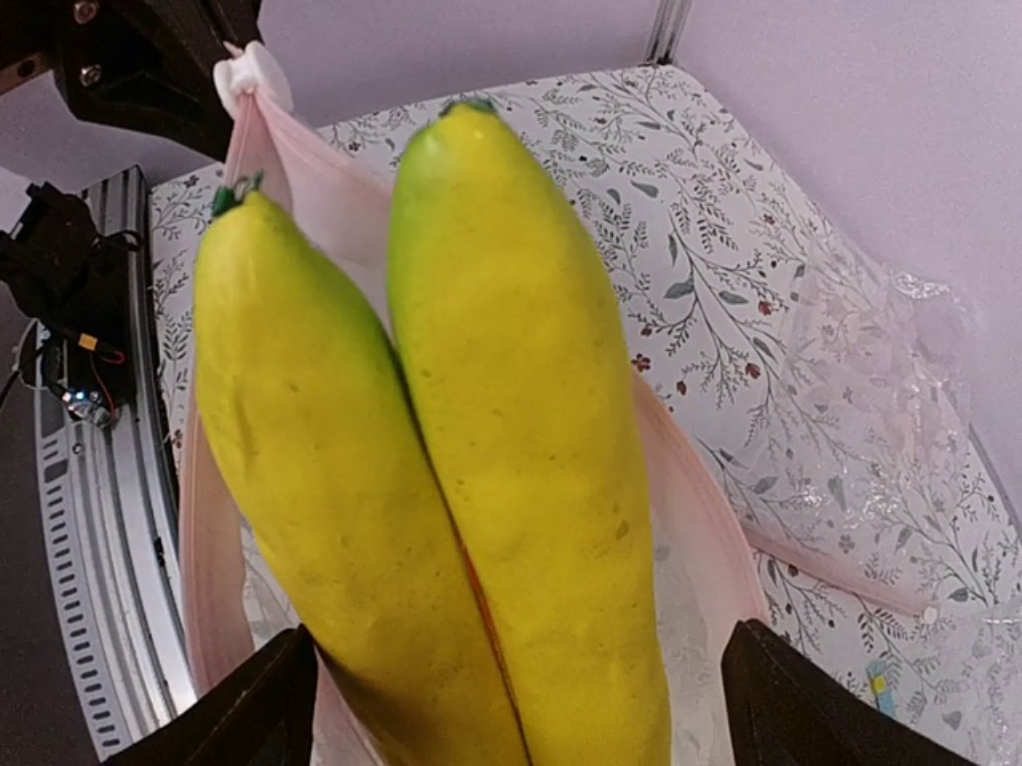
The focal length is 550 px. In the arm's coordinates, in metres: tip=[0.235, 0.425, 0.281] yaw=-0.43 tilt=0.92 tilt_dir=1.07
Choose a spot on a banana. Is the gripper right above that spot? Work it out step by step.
Banana: at (508, 334)
Where the gripper would land: (520, 658)
Offset right in the picture ≈ -0.005 m
Offset up in the picture ≈ 0.040 m
Picture right, in the arm's axes = (cos(yaw), sin(yaw)) = (cos(-0.43), sin(-0.43)) = (0.909, -0.417)
Picture up, in the arm's axes = (-sin(yaw), cos(yaw)) = (0.417, 0.909)
Move = offset right × picture right + offset up × picture up = -0.005 × (0.909, -0.417) + 0.040 × (0.417, 0.909) = (0.012, 0.038) m
New position = tip + move = (0.235, 0.425) + (0.012, 0.038) = (0.247, 0.463) m
Distance to move = √(0.012² + 0.038²) = 0.040 m
Lined up (within 0.02 m)? 0.040 ≥ 0.02, so no
